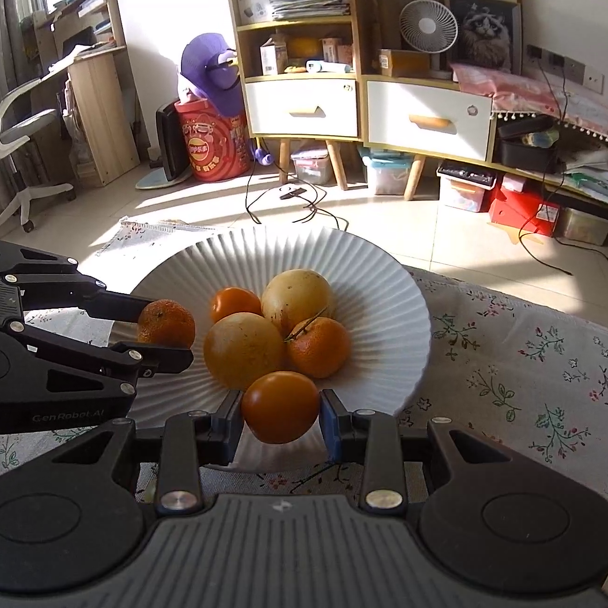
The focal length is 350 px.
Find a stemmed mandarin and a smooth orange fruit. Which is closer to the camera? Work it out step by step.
Stemmed mandarin: pixel (319, 346), depth ≈ 18.7 cm
Smooth orange fruit: pixel (235, 304), depth ≈ 22.8 cm
Depths: 18.7 < 22.8
Answer: stemmed mandarin
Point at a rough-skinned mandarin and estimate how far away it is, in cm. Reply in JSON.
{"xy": [167, 323], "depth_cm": 18.9}
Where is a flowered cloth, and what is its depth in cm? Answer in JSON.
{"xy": [541, 374], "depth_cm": 19.2}
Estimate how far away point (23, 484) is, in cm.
4.6
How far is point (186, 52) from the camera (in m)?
0.86
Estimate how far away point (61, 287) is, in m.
0.16
